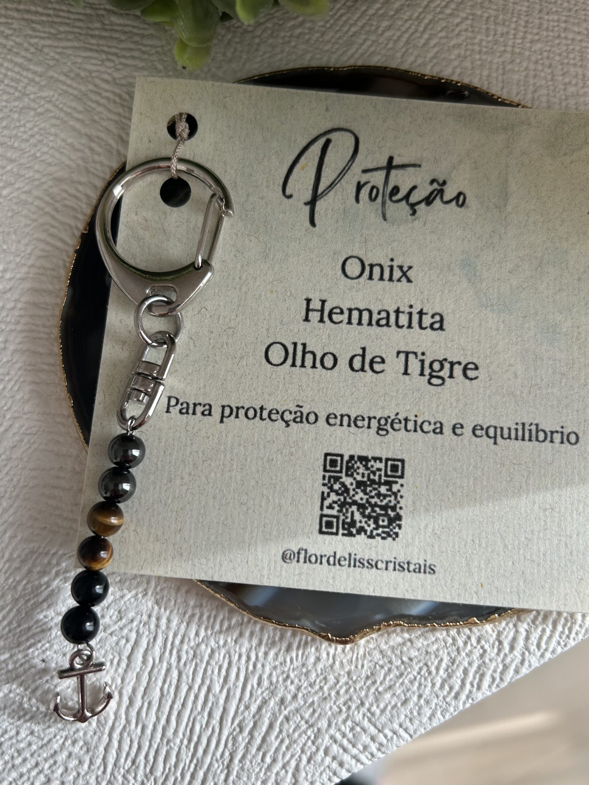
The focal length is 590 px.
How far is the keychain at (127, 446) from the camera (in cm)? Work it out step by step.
Endpoints: (193, 160), (56, 713)
True span ≈ 12.1 cm
Span in pixels = √((193 − 56)² + (713 − 160)²) = 570 px
Depth = focal length × true span ÷ span in pixels = 590 × 12.1 ÷ 570 = 12.5 cm
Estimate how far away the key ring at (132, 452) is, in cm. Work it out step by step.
Endpoints: (190, 162), (55, 711)
True span ≈ 12.0 cm
Span in pixels = √((190 − 55)² + (711 − 162)²) = 565 px
Depth = focal length × true span ÷ span in pixels = 590 × 12.0 ÷ 565 = 12.5 cm
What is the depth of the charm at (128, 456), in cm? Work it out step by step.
Endpoints: (193, 163), (55, 710)
True span ≈ 12.0 cm
Span in pixels = √((193 − 55)² + (710 − 163)²) = 564 px
Depth = focal length × true span ÷ span in pixels = 590 × 12.0 ÷ 564 = 12.6 cm
